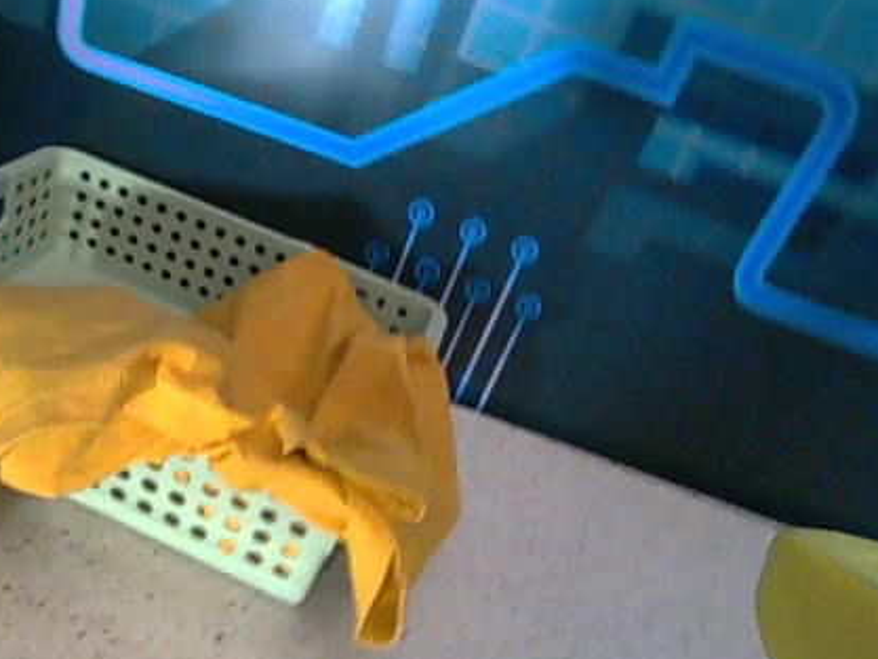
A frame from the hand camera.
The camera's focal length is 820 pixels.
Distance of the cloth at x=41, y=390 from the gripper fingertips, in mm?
Approx. 245 mm.
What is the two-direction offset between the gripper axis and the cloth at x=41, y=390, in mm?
Left 118 mm / down 109 mm.
